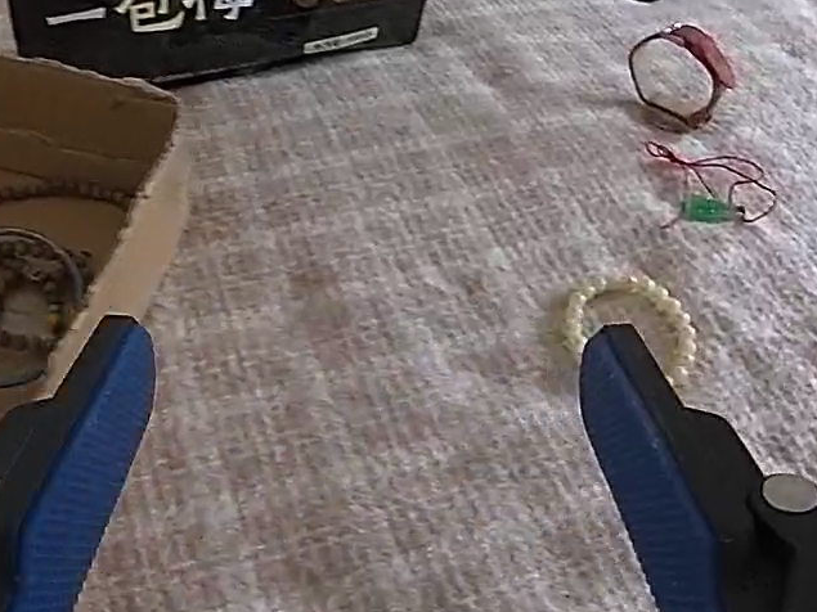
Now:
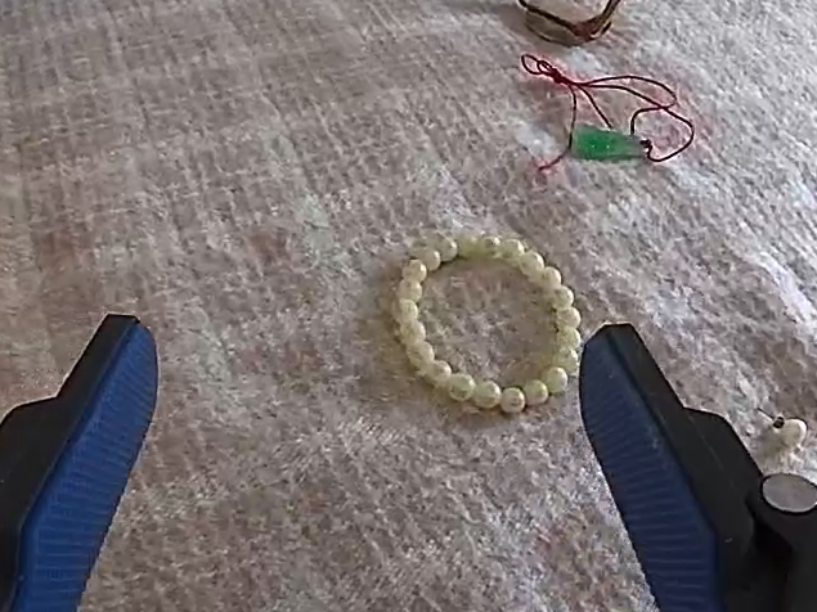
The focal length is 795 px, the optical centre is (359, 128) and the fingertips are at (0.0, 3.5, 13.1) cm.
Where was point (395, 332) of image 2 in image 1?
[564, 343]
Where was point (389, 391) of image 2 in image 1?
[562, 382]
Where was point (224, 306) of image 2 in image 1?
[442, 324]
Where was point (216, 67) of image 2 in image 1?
[415, 150]
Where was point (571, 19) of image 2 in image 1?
[681, 112]
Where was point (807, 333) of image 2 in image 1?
out of view
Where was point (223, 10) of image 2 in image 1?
[412, 105]
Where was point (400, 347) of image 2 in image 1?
[569, 352]
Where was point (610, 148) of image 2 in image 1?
[713, 212]
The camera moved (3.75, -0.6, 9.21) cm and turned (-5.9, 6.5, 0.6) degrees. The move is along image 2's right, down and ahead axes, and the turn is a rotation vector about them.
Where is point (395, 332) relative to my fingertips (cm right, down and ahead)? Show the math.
Same point in image 1: (564, 343)
Lens distortion: too large to triangulate
Estimated depth: about 22.7 cm
Right of the camera: about 1.0 cm
Down from the camera: about 6.0 cm
Offset = (right, down, depth) - fingertips = (1.0, 6.0, 22.7) - (0.0, 3.5, 13.1) = (1.0, 2.5, 9.6) cm
Would closing now pinch that exact spot? no
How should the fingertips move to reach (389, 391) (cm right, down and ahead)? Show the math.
Same point in image 1: (562, 382)
Lens distortion: too large to triangulate
Estimated depth: about 21.3 cm
Right of the camera: about 0.8 cm
Down from the camera: about 7.4 cm
Offset = (right, down, depth) - fingertips = (0.8, 7.4, 21.3) - (0.0, 3.5, 13.1) = (0.8, 3.9, 8.2) cm
Would closing now pinch that exact spot? no
